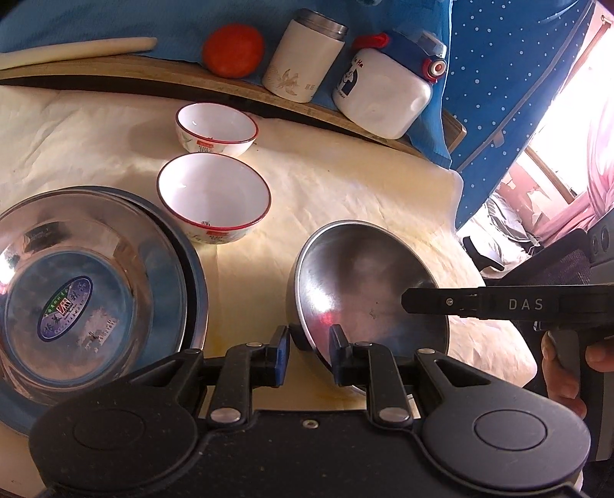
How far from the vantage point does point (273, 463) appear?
0.046 metres

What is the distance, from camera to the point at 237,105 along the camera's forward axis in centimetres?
30.5

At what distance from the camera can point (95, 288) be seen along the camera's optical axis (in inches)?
5.49

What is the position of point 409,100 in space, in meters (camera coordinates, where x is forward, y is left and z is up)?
(0.281, -0.116, 0.195)

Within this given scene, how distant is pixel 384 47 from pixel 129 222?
313 mm

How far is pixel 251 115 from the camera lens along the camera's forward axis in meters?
0.322

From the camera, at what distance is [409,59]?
0.247 m

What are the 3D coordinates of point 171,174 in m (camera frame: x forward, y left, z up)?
(0.193, 0.105, 0.070)

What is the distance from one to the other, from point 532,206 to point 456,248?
7.686ft

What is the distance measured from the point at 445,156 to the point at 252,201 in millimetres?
301

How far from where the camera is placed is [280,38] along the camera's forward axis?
253mm

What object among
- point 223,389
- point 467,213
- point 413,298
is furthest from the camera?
point 467,213

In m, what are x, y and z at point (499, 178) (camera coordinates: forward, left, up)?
(0.474, -0.388, 0.181)

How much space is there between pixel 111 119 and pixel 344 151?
0.293 m

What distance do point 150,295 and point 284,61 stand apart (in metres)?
0.265

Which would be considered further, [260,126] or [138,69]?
[260,126]

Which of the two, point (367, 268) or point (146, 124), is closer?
point (367, 268)

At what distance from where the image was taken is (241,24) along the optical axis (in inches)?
8.80

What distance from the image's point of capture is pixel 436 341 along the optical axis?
184 mm

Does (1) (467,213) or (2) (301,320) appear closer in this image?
(2) (301,320)

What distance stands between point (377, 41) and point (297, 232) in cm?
24.4

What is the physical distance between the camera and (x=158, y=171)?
22.2 cm

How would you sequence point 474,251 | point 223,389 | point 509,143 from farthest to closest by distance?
point 474,251 > point 509,143 > point 223,389
